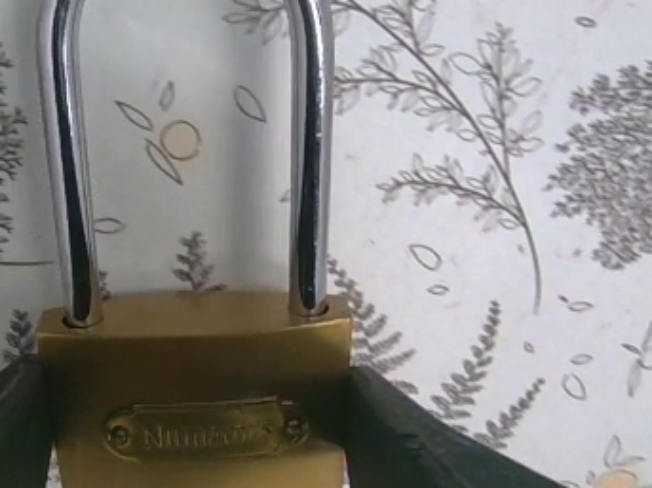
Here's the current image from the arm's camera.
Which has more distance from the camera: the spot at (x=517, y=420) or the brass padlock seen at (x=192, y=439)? The spot at (x=517, y=420).
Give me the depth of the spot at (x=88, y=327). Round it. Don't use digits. Five inches.
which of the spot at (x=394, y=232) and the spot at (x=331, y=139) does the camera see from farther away The spot at (x=394, y=232).
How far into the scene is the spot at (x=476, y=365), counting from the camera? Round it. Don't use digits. Seven inches.
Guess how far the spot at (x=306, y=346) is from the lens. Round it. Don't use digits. Five inches.
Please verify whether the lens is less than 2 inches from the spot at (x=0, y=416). No.
